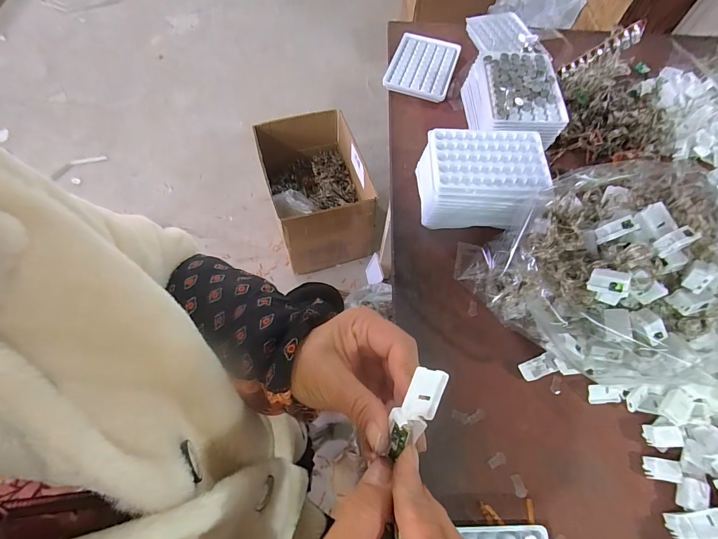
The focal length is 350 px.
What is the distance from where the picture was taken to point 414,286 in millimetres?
388

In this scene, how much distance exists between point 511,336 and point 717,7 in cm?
119.4

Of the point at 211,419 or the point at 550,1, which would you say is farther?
the point at 550,1

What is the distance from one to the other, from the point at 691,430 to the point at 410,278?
0.973 feet

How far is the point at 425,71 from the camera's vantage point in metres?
0.54

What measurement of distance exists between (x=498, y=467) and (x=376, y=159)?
129.6cm

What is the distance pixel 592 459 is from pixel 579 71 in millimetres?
479

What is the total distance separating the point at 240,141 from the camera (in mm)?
1403

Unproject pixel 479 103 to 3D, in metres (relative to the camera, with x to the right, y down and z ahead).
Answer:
(0.158, -0.219, 0.455)

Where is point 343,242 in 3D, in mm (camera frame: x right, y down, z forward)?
(-50, -85, 1083)

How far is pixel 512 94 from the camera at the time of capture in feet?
1.43

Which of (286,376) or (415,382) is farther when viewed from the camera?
(286,376)

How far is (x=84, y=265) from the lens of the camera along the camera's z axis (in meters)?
0.19

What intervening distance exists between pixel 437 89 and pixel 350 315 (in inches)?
17.08

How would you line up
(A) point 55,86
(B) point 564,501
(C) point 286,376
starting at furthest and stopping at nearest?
(A) point 55,86 → (B) point 564,501 → (C) point 286,376

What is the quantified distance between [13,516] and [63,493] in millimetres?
16

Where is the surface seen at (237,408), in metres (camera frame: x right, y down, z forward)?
(-0.092, 0.105, 0.261)

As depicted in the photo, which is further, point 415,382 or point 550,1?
point 550,1

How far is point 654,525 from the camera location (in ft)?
0.98

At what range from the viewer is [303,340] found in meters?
0.24

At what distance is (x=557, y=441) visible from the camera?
1.070ft

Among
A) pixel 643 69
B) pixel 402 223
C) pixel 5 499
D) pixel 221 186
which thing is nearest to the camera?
pixel 5 499

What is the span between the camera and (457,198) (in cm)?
37.4
